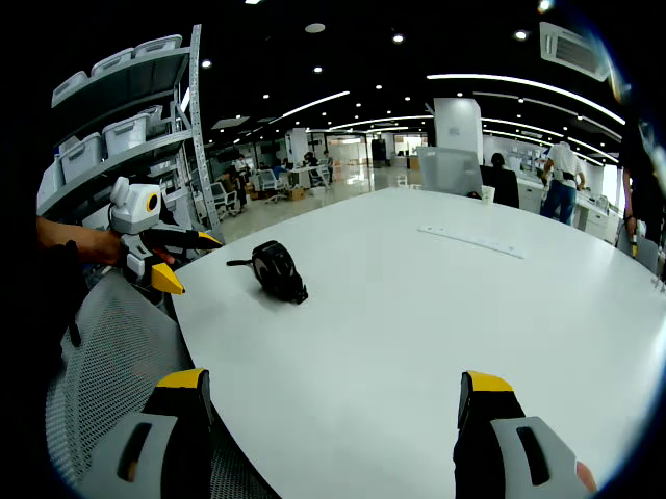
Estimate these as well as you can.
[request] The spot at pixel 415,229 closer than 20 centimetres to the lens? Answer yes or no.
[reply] no
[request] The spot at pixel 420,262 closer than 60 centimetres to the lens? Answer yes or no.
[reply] yes
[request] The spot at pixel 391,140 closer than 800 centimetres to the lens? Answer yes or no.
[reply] yes
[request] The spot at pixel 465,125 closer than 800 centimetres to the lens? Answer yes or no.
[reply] yes
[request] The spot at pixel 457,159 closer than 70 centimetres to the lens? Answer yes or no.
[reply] no
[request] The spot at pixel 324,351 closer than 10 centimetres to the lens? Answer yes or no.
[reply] no
